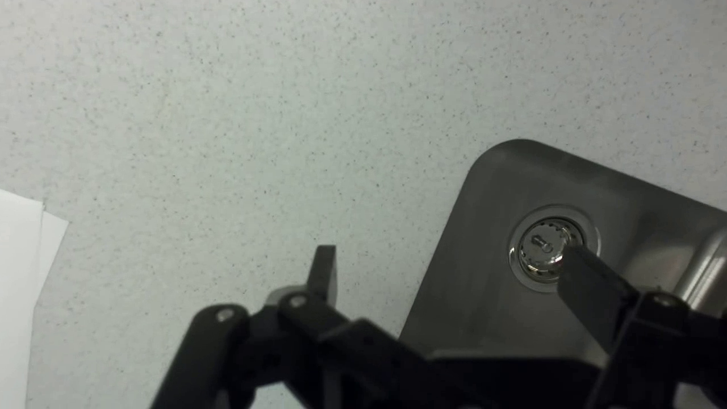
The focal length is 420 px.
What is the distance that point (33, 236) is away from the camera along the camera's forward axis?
336 mm

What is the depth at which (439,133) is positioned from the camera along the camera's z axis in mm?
326

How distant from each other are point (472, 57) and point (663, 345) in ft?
0.866

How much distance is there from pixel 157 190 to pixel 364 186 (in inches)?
6.48

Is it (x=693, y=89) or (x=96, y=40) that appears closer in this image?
(x=96, y=40)

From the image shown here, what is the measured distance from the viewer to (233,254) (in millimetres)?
347

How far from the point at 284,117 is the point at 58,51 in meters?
0.168

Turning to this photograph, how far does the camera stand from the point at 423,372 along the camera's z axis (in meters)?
0.081

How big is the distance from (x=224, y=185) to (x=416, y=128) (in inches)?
6.24

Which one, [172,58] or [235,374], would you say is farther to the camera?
[172,58]

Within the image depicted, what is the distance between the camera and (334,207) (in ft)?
1.110

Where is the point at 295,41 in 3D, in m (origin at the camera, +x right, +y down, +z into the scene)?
(-0.051, -0.120, 0.306)

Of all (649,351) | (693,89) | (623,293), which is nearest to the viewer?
(649,351)

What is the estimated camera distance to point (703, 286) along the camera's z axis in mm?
484

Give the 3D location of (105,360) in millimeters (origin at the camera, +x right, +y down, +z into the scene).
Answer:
(-228, 137, 366)

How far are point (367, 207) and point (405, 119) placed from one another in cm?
7.6

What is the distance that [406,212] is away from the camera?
0.341 metres

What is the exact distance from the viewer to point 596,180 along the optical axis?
1.127ft

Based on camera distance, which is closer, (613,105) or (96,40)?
(96,40)

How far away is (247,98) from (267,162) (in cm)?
5.0

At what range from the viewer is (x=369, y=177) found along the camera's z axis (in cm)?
33.3

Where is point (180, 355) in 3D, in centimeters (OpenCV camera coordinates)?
(-4.1, 3.4, 9.4)

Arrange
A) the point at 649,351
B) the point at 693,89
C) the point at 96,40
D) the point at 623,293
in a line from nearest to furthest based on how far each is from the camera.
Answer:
the point at 649,351, the point at 623,293, the point at 96,40, the point at 693,89
